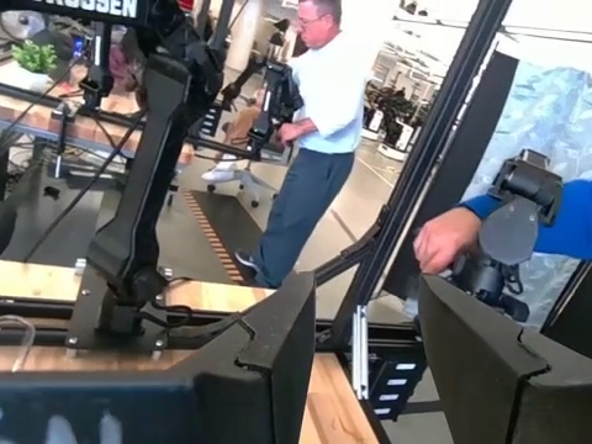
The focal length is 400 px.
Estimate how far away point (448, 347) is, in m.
0.085
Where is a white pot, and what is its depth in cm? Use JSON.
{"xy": [30, 80], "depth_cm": 163.7}
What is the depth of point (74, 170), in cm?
269.7
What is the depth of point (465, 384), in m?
0.078
